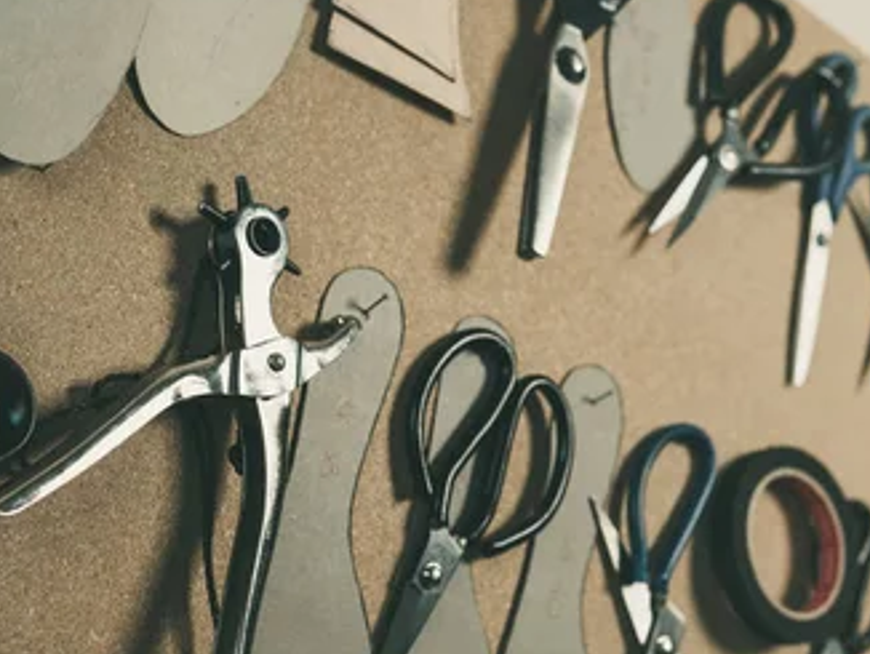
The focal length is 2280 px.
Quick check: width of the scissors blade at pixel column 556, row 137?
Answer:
roughly 0.7 inches
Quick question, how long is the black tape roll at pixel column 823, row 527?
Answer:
roughly 3.9 inches
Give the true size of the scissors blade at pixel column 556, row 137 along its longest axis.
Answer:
roughly 4.2 inches
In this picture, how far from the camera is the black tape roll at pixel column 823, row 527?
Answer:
roughly 46.3 inches
